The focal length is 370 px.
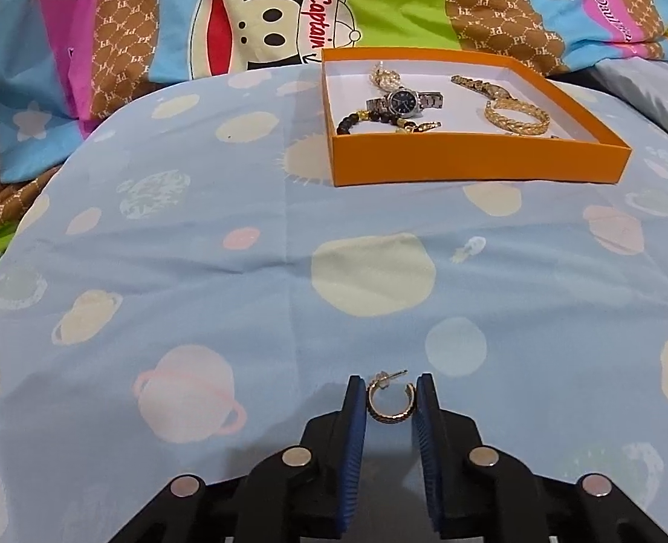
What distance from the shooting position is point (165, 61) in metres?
0.383

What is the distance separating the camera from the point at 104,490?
10.4cm

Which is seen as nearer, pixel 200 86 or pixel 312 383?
pixel 312 383

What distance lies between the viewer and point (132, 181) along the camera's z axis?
0.765 ft

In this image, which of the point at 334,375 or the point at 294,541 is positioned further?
the point at 334,375

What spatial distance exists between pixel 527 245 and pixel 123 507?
21.3 cm

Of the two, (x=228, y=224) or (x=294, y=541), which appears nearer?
(x=294, y=541)

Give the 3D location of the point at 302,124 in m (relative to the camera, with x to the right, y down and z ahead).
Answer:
(-0.026, -0.109, 0.263)

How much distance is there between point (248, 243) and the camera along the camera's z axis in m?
0.181

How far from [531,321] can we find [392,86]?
9.79 inches

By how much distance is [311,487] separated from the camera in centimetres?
7.2

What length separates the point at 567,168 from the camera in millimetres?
198

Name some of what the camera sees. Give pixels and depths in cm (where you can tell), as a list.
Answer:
- orange box (482, 162): 19.6 cm
- gold chain bracelet (517, 118)
- small gold hoop earring (376, 412)
- beaded bracelet (367, 124)
- blue planet-print sheet (245, 259): 17.4 cm
- dark-faced watch (405, 102): 26.1 cm

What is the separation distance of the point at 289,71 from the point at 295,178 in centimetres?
20.9

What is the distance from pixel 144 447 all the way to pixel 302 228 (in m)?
0.124

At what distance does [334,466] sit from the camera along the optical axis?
0.252 feet

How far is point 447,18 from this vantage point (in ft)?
1.318

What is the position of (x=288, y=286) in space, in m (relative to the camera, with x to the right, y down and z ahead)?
(-0.020, 0.007, 0.161)
